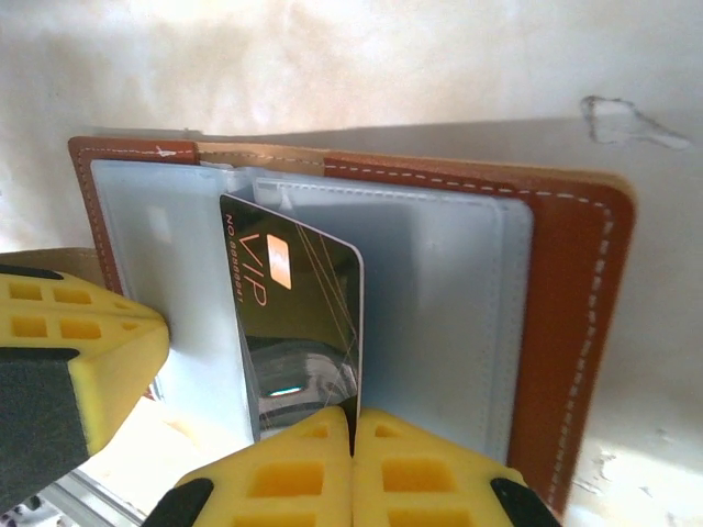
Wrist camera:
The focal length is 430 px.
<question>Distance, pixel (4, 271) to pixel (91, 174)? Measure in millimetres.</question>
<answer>39</answer>
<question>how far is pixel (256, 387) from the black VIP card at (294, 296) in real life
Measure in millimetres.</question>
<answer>37</answer>
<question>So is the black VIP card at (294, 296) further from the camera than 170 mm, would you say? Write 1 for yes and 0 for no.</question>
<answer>0</answer>
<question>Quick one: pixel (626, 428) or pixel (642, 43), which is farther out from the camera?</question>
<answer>pixel (626, 428)</answer>
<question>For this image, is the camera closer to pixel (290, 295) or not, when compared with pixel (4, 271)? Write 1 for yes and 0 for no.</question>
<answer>1</answer>
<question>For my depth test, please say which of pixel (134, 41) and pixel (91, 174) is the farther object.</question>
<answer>pixel (91, 174)</answer>
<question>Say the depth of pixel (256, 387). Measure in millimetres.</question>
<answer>122</answer>
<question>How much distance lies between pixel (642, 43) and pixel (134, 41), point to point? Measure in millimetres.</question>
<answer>119</answer>
